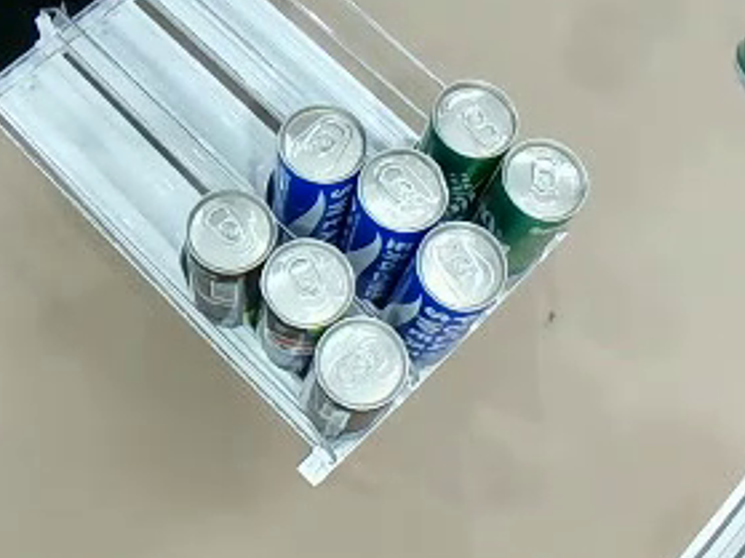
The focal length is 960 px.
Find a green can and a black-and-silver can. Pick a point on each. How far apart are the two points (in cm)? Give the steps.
Green can: pixel (535, 196), depth ≈ 53.2 cm
Black-and-silver can: pixel (311, 276), depth ≈ 52.9 cm
Gap in the image plane ≈ 13.7 cm
Depth gap = 53.2 - 52.9 = 0.3 cm
Total distance = √(gap in the image plane² + depth gap²) = √(13.7² + 0.3²) = 13.7 cm
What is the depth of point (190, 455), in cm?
62.5
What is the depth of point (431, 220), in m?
0.53
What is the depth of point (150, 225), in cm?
66.2
